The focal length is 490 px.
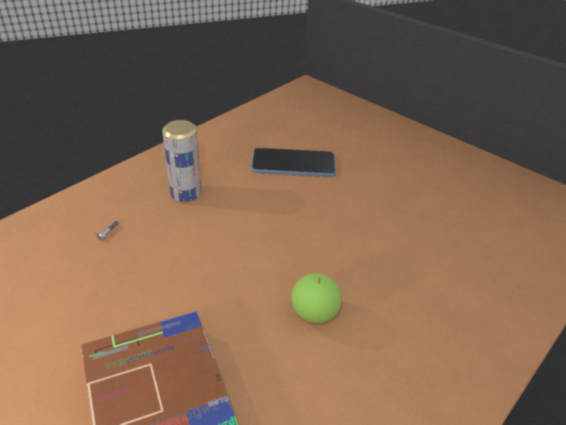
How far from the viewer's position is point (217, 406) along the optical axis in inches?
20.71

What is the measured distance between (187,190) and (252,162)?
158 millimetres

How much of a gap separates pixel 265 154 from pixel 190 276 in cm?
32.0

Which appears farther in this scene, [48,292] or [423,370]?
[48,292]

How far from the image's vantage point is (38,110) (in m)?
2.529

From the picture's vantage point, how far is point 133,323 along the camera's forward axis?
63.9 centimetres

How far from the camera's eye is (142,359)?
0.562m

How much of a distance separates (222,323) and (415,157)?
20.70 inches

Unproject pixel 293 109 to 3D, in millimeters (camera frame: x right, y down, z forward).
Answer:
(23, -227, 1086)

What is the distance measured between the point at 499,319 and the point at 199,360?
0.406 meters

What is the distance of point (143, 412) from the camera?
51.5 cm

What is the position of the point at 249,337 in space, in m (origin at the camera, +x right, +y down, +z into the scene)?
(-0.043, 0.161, 0.635)

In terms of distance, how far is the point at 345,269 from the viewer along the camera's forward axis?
0.736 m

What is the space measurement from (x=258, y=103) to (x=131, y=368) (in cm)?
70.1

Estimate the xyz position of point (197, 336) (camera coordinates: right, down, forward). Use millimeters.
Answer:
(-104, 149, 591)

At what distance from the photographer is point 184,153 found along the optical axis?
0.760 meters

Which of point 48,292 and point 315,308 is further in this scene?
point 48,292

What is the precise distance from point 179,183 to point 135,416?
388 millimetres

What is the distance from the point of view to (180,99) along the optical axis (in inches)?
105.45

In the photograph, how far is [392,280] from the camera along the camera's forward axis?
2.380 feet
